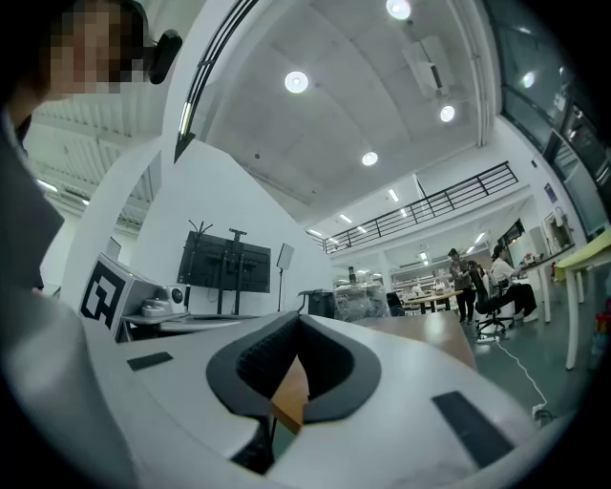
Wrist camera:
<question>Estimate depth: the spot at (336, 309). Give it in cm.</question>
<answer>Approximately 154.3 centimeters.</answer>
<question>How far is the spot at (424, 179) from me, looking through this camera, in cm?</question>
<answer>Its depth is about 421.8 centimeters.</answer>
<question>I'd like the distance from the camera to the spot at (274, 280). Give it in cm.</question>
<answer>247.1 centimeters from the camera.</answer>
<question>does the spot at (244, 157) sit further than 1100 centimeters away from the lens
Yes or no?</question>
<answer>No.</answer>
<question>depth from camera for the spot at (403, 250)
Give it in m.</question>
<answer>I'd say 4.582 meters.</answer>
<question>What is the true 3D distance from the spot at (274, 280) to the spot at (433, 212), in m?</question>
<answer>Looks like 5.276 meters.</answer>
